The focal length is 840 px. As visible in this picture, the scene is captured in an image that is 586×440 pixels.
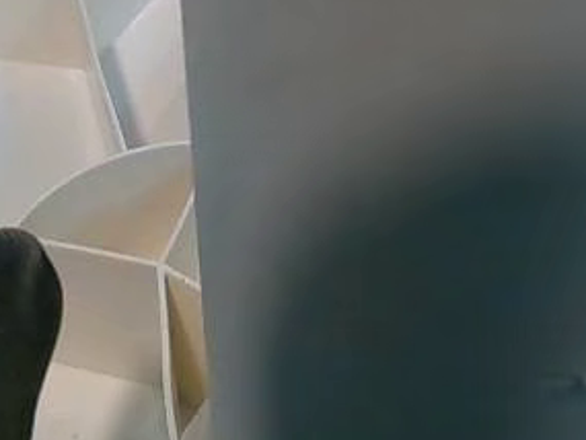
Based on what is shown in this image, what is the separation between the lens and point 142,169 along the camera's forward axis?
0.17 metres

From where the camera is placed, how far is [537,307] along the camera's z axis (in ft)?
0.19

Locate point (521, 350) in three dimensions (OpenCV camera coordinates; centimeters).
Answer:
(1.5, 0.9, 5.9)

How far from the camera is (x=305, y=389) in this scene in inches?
2.52

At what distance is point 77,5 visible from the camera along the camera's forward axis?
0.816ft

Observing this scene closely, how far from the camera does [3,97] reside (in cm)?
24.5

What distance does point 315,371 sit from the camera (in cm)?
6.3

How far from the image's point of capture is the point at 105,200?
6.67 inches

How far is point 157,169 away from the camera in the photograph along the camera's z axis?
166 millimetres

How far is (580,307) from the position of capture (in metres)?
0.06
